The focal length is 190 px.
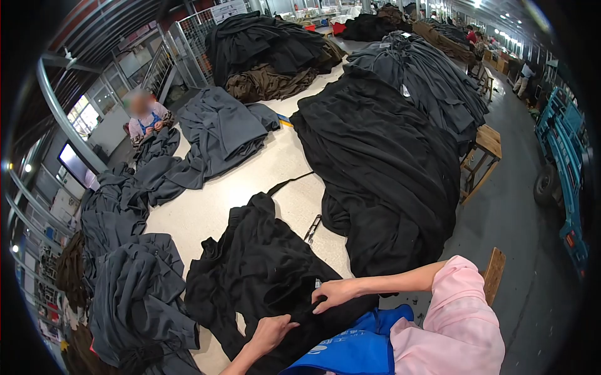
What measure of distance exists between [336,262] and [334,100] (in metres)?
0.563

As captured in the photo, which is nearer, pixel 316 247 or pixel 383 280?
pixel 383 280

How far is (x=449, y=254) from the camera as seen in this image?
3.468ft

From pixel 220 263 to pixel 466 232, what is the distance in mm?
1650

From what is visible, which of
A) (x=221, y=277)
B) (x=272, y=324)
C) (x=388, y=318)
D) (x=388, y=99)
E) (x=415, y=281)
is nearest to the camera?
(x=415, y=281)

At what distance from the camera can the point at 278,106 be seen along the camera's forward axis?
1.055 metres

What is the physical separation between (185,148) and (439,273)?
1.281 metres

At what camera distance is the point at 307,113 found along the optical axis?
633 mm

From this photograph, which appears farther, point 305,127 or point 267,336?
point 305,127

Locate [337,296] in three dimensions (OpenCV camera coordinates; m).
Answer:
(0.069, 0.186, 0.317)

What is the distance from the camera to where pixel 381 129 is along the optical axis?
58.2cm

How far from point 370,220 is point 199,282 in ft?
1.821

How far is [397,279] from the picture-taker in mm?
292

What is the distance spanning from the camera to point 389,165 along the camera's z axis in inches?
20.20

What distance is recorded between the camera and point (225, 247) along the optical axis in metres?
0.584

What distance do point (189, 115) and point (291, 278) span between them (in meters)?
1.283

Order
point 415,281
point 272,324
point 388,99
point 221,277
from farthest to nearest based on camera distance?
point 388,99 > point 221,277 > point 272,324 > point 415,281

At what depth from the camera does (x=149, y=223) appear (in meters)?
0.785

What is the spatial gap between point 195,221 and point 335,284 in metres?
0.652

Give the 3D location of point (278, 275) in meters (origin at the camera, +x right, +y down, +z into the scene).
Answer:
(-0.056, 0.204, 0.465)

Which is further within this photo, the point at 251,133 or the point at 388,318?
the point at 251,133

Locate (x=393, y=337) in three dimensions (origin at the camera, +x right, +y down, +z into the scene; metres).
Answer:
(0.142, 0.215, 0.208)

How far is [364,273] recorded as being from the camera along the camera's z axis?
0.447m
